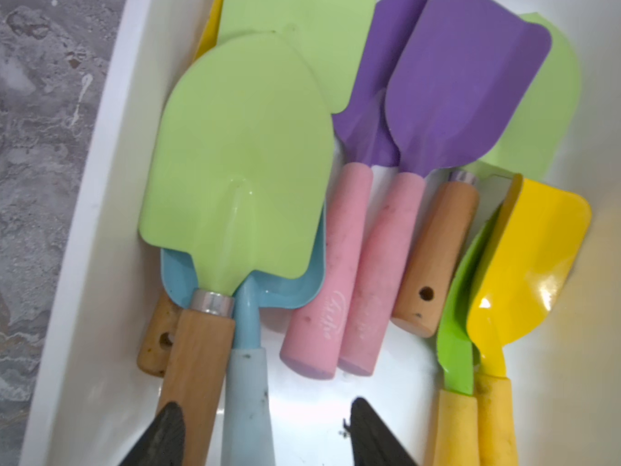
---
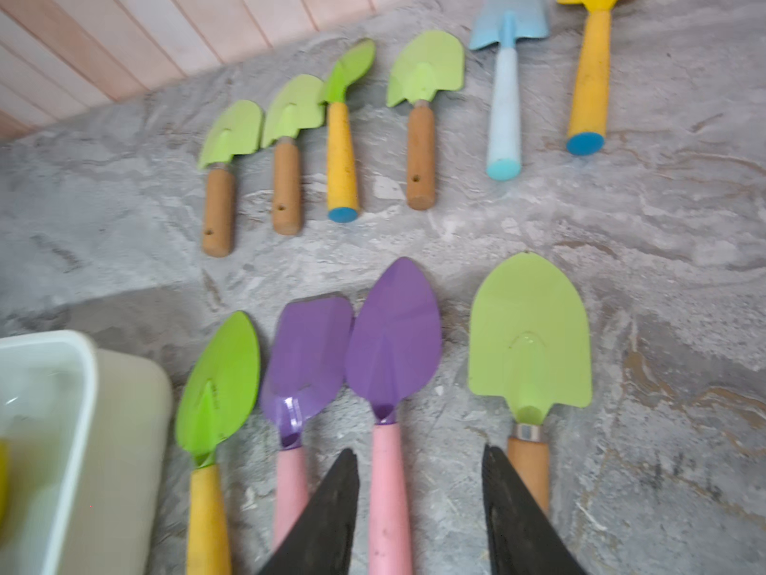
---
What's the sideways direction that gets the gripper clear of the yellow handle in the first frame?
Left
